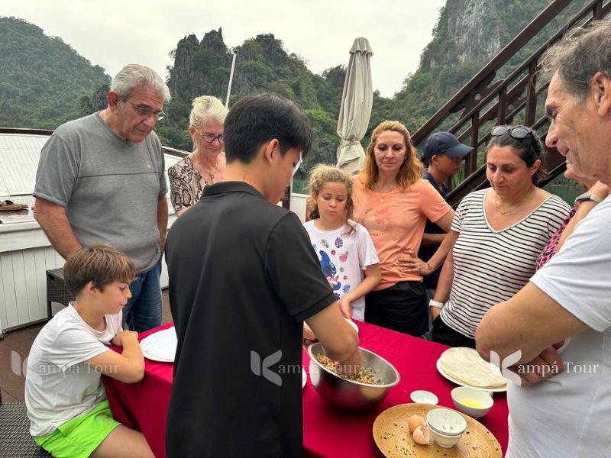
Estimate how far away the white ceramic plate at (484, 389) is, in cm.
129.9
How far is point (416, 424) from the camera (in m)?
1.040
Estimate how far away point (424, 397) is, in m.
1.222
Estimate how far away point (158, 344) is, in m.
1.558
